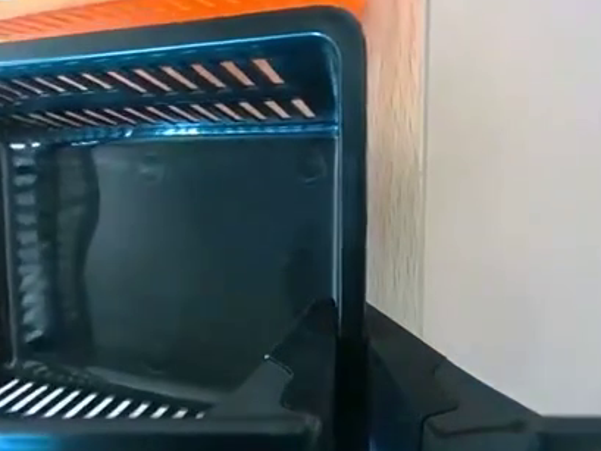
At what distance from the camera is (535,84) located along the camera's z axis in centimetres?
26.2

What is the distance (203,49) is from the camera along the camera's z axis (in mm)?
106

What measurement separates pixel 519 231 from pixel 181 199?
18.9 centimetres

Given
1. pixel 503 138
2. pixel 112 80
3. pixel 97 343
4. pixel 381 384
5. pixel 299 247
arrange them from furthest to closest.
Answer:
pixel 503 138 > pixel 97 343 > pixel 299 247 > pixel 112 80 > pixel 381 384

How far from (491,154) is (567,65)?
0.060 m

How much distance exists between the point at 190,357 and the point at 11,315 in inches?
3.75

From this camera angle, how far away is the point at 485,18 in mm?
269

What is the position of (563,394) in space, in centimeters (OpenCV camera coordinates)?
(14.9, 9.6, 26.7)

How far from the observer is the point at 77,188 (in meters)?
0.211

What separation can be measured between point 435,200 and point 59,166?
203mm

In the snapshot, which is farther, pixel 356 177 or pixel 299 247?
pixel 299 247

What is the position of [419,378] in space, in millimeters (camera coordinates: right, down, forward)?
(17, 22, 68)

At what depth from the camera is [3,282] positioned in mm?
221

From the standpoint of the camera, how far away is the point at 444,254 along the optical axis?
0.285 metres

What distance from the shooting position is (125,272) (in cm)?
20.6

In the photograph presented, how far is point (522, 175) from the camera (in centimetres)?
26.8

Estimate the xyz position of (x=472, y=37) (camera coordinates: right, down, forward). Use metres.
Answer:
(0.098, -0.107, 0.272)

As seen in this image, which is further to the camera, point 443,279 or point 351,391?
point 443,279

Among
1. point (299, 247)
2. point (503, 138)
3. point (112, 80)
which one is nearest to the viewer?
point (112, 80)

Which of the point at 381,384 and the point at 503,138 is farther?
the point at 503,138

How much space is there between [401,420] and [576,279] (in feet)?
0.793

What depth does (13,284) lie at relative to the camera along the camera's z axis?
0.725 ft

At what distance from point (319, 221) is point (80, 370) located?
5.15 inches
